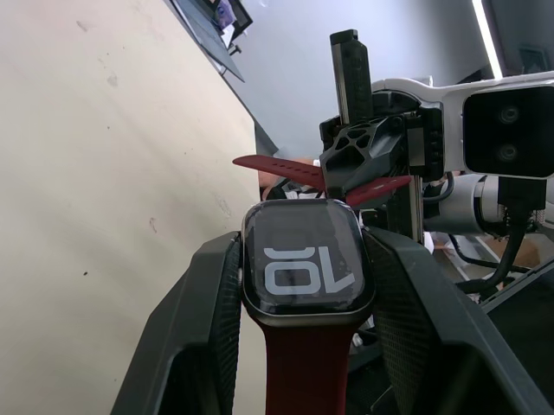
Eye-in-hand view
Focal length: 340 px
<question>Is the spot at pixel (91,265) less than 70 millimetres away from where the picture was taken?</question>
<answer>no</answer>
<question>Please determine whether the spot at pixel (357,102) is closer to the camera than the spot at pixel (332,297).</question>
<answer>no</answer>
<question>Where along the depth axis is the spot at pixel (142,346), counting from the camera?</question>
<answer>61 millimetres</answer>
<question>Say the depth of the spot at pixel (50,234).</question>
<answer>132 millimetres</answer>
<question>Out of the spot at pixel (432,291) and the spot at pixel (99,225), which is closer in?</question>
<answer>the spot at pixel (432,291)</answer>
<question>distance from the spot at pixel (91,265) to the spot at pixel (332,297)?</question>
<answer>109 millimetres</answer>
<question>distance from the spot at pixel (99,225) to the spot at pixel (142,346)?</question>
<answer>113 millimetres</answer>
